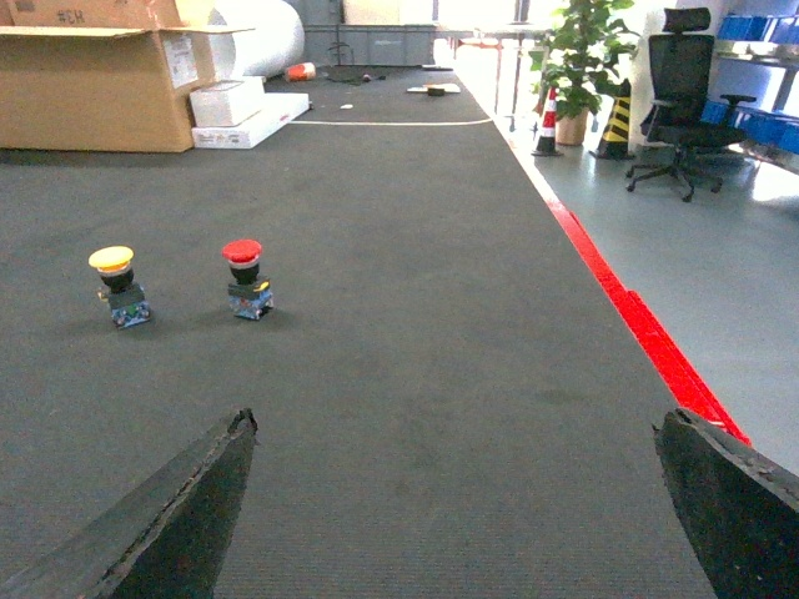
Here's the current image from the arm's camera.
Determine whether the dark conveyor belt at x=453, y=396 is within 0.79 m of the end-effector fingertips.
Yes.
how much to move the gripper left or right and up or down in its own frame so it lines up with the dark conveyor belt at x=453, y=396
Right 0.026 m, then down 0.214 m.
